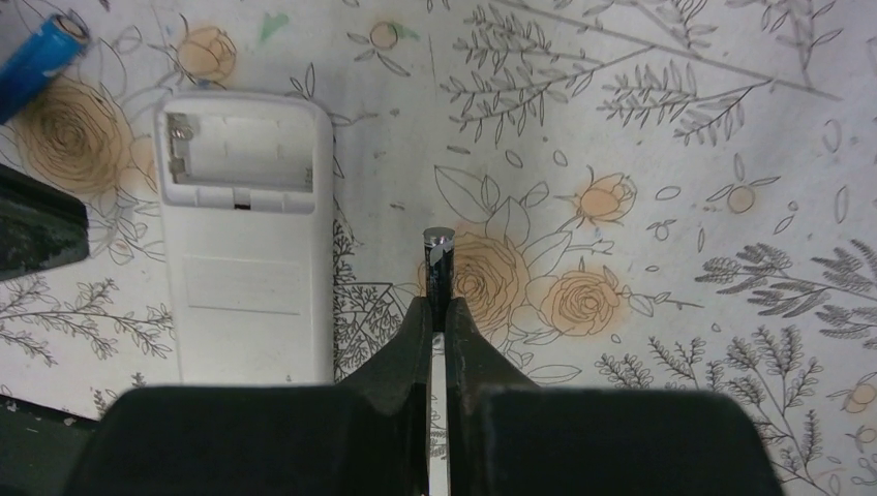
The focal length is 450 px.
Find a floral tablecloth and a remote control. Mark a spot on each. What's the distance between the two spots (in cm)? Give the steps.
Floral tablecloth: at (662, 124), depth ≈ 14.7 cm
Remote control: at (248, 269), depth ≈ 14.5 cm
Gap in the image plane ≈ 14.4 cm
Depth gap = 14.7 − 14.5 = 0.2 cm
Total distance = √(gap in the image plane² + depth gap²) = √(14.4² + 0.2²) = 14.4 cm
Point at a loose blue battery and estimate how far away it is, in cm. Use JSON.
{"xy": [36, 57], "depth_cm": 13.5}
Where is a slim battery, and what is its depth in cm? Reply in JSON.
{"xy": [439, 264], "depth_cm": 13.6}
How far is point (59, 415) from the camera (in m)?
0.184
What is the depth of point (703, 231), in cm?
15.7
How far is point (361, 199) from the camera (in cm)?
15.6
